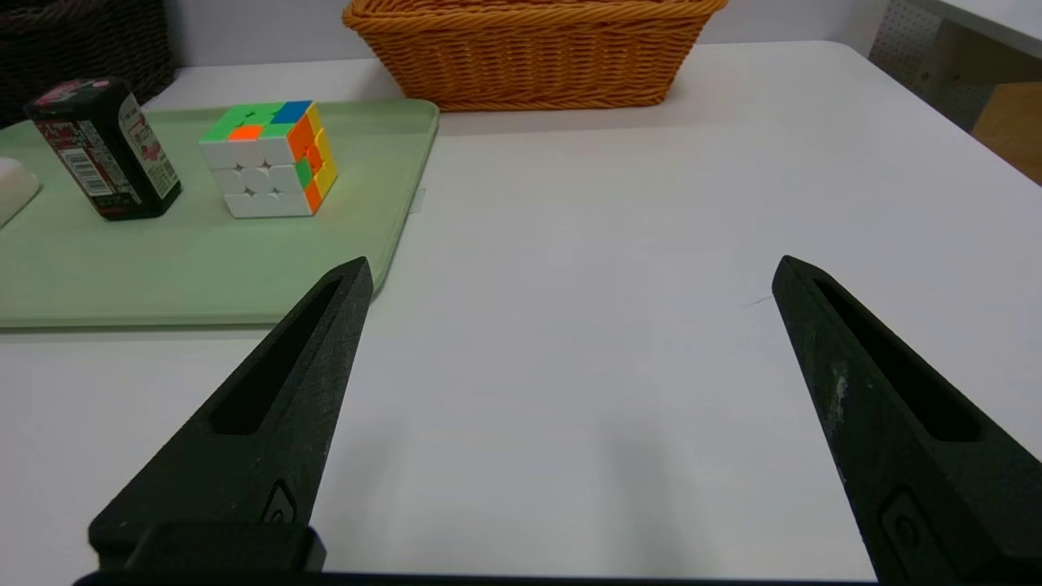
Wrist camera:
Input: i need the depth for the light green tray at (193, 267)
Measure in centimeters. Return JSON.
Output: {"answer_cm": 30.8}
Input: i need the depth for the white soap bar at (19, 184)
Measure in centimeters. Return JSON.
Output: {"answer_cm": 37.2}
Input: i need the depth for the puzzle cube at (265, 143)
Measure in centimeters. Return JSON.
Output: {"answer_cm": 31.1}
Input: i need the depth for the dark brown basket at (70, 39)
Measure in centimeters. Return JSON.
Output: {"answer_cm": 43.0}
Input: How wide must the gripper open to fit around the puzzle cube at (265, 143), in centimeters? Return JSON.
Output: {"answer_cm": 7.7}
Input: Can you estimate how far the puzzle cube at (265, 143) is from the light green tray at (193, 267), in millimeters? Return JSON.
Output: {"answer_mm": 84}
